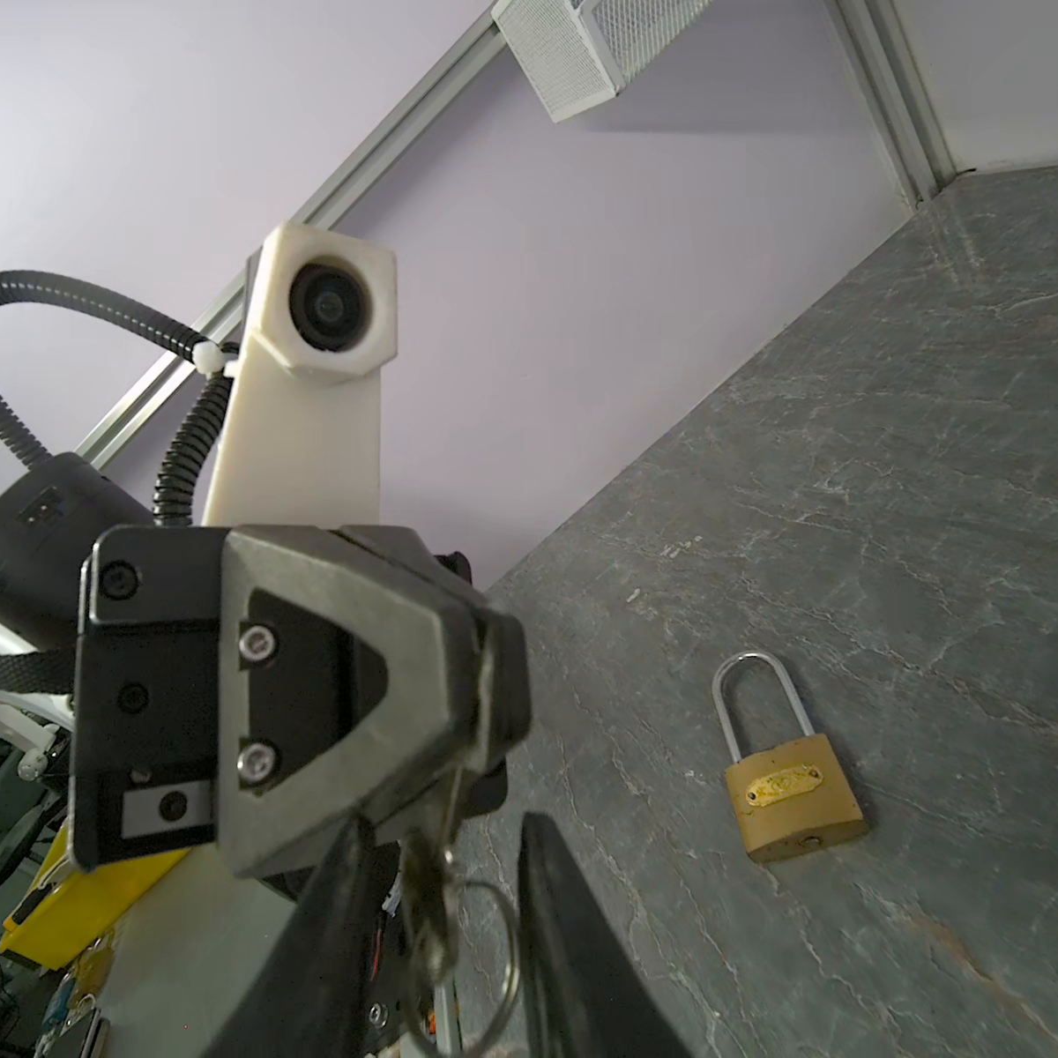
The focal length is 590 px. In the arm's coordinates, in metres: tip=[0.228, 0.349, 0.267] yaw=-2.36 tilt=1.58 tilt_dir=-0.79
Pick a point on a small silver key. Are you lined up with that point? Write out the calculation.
Small silver key: pixel (428, 884)
Spot straight below the gripper: (438, 847)
Error right in the picture ≈ -0.005 m
Error up in the picture ≈ -0.002 m
Picture right, in the arm's axes = (cos(yaw), sin(yaw)) = (cos(-2.36), sin(-2.36)) = (-0.710, -0.704)
Picture up, in the arm's axes = (-sin(yaw), cos(yaw)) = (0.704, -0.710)
Move = error right · picture right + error up · picture up = -0.005 · (-0.710, -0.704) + (-0.002) · (0.704, -0.710) = (0.002, 0.005) m
Target = tip + move = (0.228, 0.349) + (0.002, 0.005) = (0.230, 0.354) m
Length of the move = √(0.002² + 0.005²) = 0.005 m
Lined up (within 0.02 m)? 0.005 < 0.02, so yes
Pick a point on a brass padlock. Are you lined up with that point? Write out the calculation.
Brass padlock: pixel (793, 794)
Spot straight below the gripper: (438, 847)
Error right in the picture ≈ 0.026 m
Error up in the picture ≈ 0.142 m
Picture right, in the arm's axes = (cos(yaw), sin(yaw)) = (cos(-2.36), sin(-2.36)) = (-0.710, -0.704)
Picture up, in the arm's axes = (-sin(yaw), cos(yaw)) = (0.704, -0.710)
Move = error right · picture right + error up · picture up = 0.026 · (-0.710, -0.704) + 0.142 · (0.704, -0.710) = (0.082, -0.119) m
Target = tip + move = (0.228, 0.349) + (0.082, -0.119) = (0.310, 0.230) m
Length of the move = √(0.082² + (-0.119)²) = 0.145 m
Lined up (within 0.02 m)? 0.145 ≥ 0.02, so no
